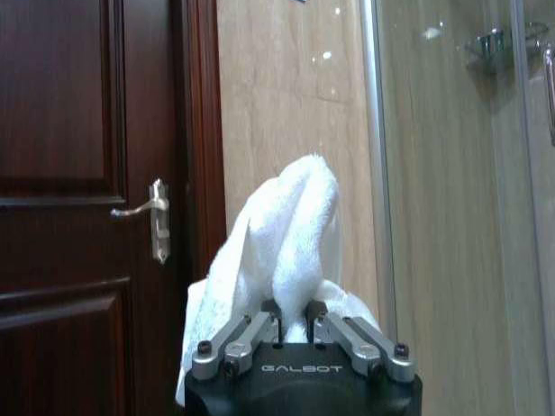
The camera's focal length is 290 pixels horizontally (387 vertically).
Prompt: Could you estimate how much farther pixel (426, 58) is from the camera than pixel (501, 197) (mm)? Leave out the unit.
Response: 167

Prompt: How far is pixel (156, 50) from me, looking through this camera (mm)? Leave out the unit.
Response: 715

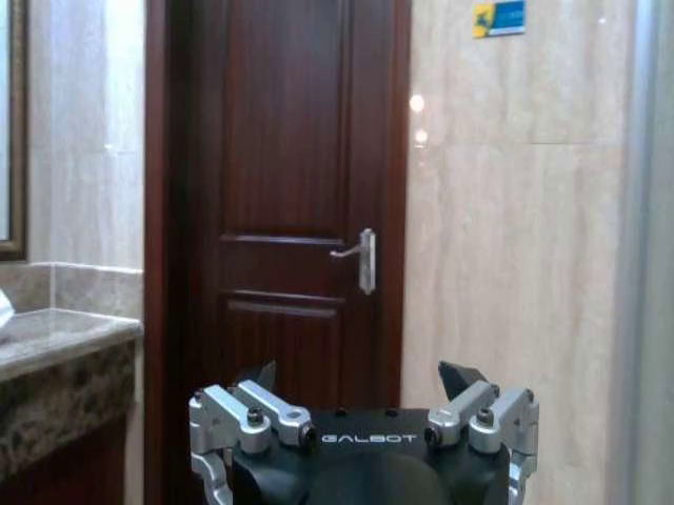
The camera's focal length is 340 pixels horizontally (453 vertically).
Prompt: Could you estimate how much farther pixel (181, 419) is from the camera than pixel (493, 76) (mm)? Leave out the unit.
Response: 275

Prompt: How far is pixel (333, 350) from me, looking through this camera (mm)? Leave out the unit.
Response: 1073

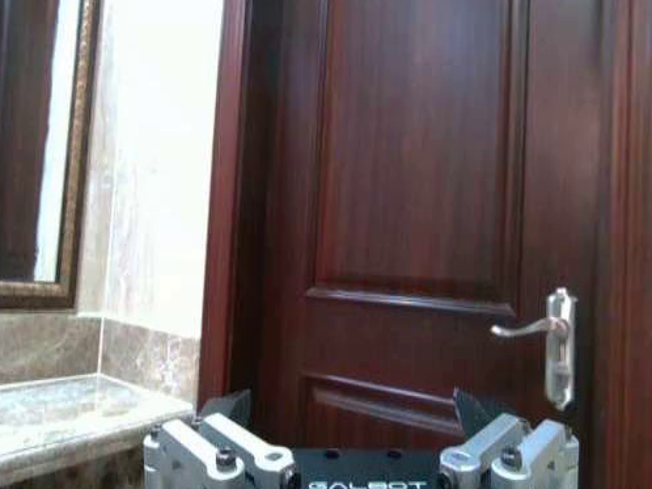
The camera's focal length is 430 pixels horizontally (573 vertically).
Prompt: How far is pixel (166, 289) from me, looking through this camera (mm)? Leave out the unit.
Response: 1030

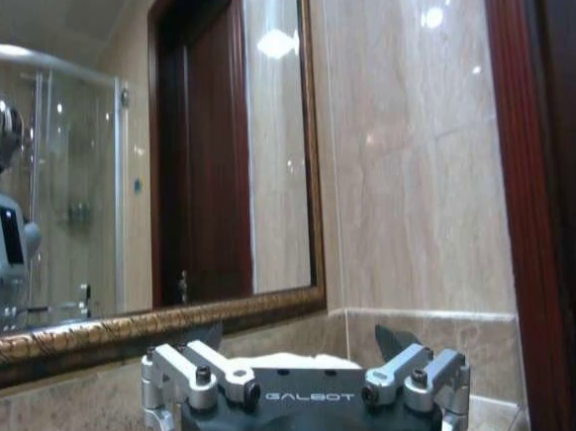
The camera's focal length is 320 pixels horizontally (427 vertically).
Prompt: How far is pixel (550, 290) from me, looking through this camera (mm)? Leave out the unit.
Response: 549

